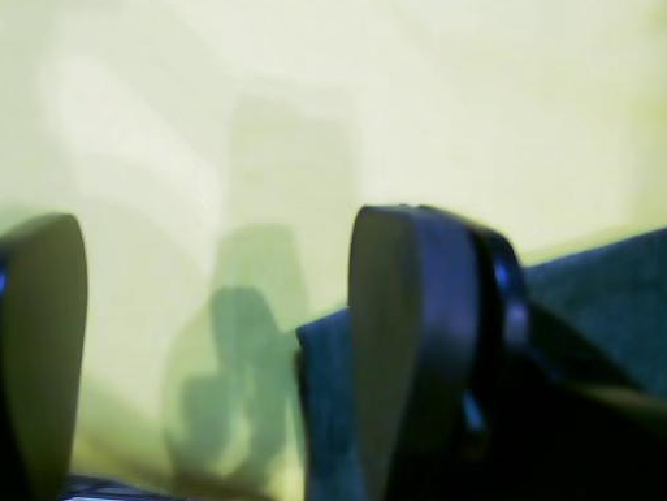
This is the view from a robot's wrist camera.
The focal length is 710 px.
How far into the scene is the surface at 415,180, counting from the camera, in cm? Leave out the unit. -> 18.4
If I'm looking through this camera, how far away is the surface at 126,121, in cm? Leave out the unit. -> 16.2
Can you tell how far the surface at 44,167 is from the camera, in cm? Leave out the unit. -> 15.4
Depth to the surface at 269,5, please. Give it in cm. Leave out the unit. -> 17.7
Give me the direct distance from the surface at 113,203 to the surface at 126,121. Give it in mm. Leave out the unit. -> 20
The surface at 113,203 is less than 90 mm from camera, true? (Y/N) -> N
